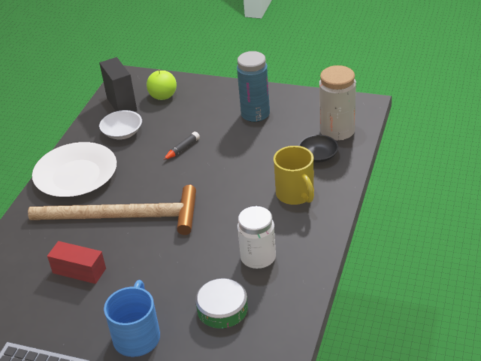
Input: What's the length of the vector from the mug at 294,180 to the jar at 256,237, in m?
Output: 0.18 m
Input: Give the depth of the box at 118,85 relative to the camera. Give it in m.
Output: 1.79 m
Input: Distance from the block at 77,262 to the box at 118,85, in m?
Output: 0.49 m
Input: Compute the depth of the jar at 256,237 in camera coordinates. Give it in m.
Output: 1.41 m
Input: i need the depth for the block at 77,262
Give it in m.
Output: 1.45 m
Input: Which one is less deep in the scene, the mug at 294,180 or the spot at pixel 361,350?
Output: the mug at 294,180
